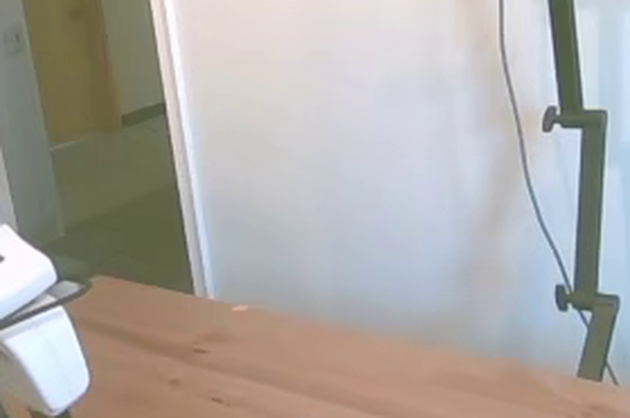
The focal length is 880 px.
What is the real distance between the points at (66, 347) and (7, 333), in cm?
4.3
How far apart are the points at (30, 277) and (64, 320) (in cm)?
3.9
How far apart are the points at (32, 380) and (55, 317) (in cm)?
4.4
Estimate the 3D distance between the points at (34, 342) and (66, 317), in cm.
2.9
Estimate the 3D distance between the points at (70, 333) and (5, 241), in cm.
8.2
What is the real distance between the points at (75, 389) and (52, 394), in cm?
1.8
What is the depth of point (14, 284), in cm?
58.8
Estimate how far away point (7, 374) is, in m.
0.62
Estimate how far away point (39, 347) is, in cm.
59.1
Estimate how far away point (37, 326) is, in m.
0.59
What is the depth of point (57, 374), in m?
0.60
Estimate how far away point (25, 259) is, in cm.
60.8
